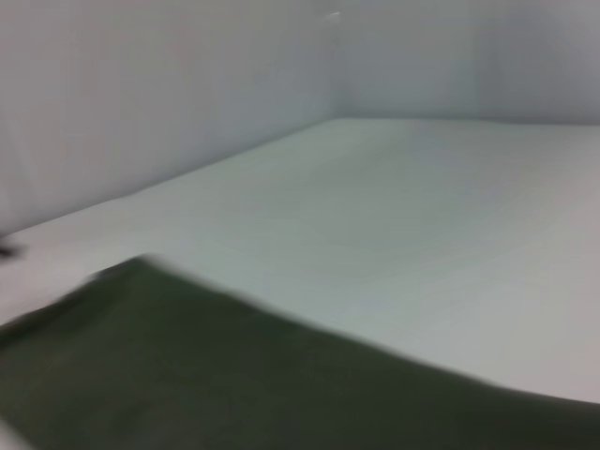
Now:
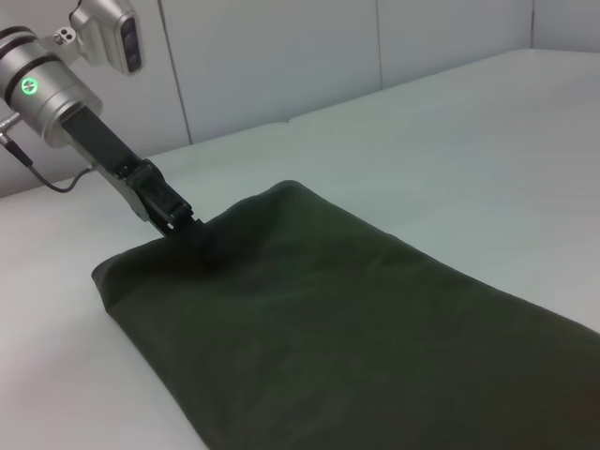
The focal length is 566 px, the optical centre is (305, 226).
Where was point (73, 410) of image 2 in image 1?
out of view
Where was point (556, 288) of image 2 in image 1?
[372, 319]
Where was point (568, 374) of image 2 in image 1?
[378, 388]
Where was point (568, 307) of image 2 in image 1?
[380, 334]
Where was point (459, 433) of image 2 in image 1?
out of view
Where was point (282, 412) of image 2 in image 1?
out of view
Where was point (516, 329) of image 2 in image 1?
[339, 358]
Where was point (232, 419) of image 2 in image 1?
out of view
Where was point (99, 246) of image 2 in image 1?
out of view
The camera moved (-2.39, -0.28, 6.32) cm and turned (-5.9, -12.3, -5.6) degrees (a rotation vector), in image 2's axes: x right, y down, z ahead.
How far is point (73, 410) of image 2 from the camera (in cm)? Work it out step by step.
Match in image 1: out of view, so can't triangulate
Estimated depth ≈ 36.7 cm
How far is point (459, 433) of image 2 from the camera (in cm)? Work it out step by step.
Match in image 1: out of view, so can't triangulate
Estimated depth ≈ 30.4 cm
